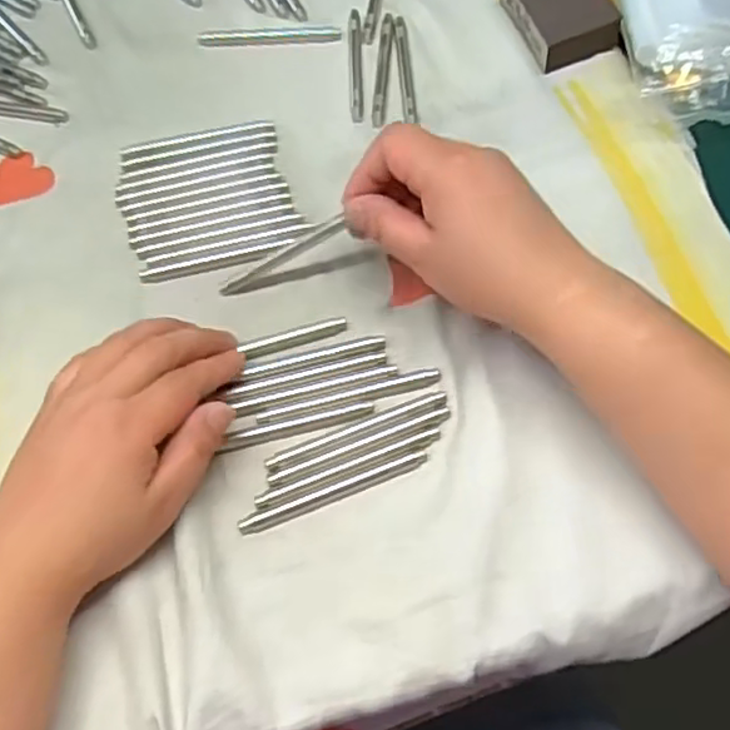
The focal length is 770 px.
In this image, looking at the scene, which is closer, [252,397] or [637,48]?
[252,397]

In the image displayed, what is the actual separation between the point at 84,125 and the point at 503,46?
0.893 ft

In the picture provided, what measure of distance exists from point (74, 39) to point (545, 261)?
0.376 meters

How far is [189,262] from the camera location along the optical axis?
1.425 feet

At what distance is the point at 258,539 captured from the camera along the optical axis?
35.8cm

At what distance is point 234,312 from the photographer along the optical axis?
0.416 metres

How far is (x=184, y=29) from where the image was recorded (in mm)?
520

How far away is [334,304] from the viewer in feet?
1.374

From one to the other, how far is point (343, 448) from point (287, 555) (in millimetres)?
57

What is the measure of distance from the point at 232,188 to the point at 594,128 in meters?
0.218

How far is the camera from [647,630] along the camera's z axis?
346 mm

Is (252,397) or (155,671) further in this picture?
(252,397)

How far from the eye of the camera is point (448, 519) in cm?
35.9

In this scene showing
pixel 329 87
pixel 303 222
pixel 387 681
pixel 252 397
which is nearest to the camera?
pixel 387 681

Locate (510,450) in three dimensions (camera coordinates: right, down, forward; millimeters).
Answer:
(70, 41, 372)

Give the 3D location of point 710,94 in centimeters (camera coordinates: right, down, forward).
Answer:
(19.4, -15.2, 43.3)

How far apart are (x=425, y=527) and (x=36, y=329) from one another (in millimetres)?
232

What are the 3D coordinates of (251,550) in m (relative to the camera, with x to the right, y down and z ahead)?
(-0.052, 0.085, 0.355)

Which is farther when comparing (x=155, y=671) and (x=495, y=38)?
(x=495, y=38)

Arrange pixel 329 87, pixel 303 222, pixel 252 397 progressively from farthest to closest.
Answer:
pixel 329 87, pixel 303 222, pixel 252 397

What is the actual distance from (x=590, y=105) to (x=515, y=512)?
0.862 ft

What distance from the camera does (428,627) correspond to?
338 mm

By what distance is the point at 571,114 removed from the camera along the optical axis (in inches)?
18.46
